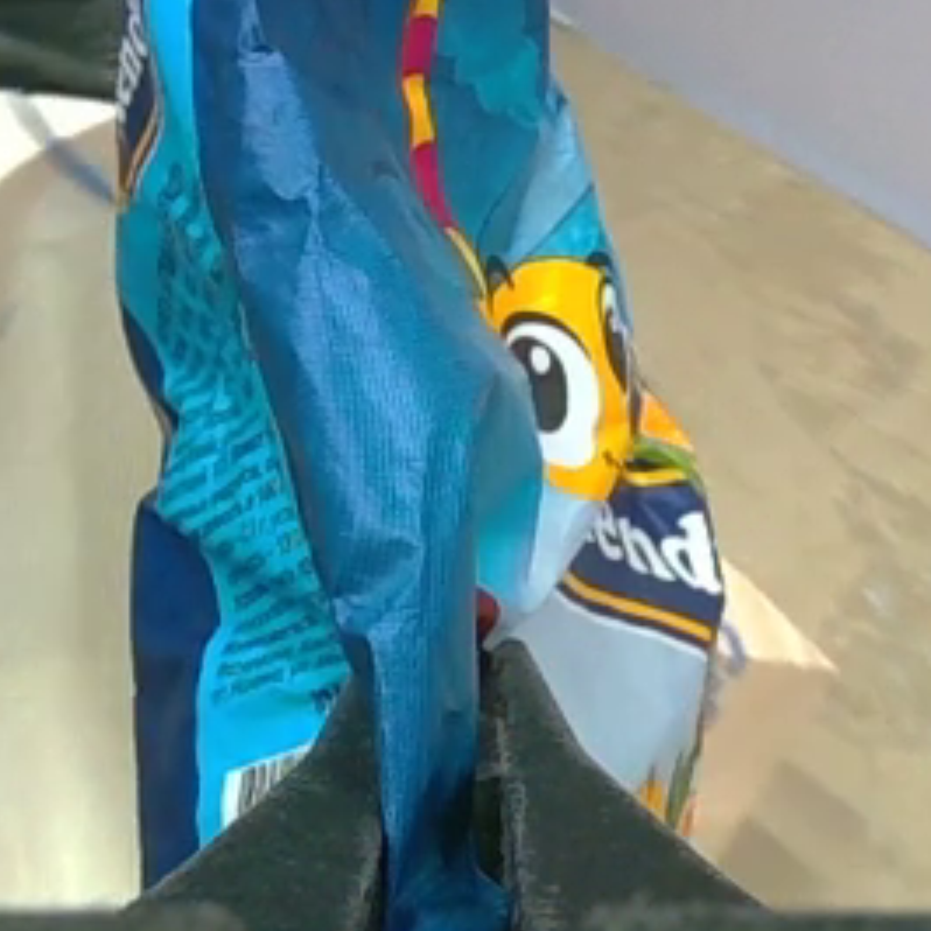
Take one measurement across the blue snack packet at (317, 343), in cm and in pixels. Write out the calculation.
Physical size: about 5.7 cm
Endpoints: (133, 351), (629, 332)
Size in pixels = sqrt((629 - 133)^2 + (351 - 332)^2) = 496 px
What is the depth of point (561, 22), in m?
1.060
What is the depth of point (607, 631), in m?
0.154
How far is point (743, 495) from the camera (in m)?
0.761
